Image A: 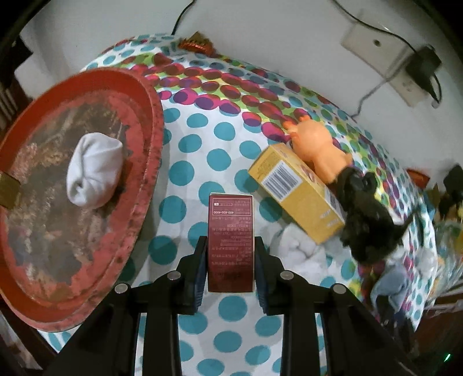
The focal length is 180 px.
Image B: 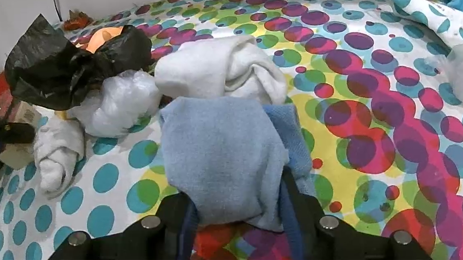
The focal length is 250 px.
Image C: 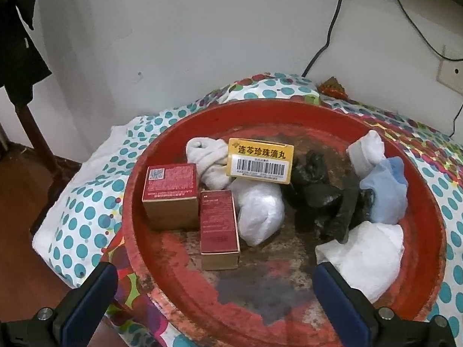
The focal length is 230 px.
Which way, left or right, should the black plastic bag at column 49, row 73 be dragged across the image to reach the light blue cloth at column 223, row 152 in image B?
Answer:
right
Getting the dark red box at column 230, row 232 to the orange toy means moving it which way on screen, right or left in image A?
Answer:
right
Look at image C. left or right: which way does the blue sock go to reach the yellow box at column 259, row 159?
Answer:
left
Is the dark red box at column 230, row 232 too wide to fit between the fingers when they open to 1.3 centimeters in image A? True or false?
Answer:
true
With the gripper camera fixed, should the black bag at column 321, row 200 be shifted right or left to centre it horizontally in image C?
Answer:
left
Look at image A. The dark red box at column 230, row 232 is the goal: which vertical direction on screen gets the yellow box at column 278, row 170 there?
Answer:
down
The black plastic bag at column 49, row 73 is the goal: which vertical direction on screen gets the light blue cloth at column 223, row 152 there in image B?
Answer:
up
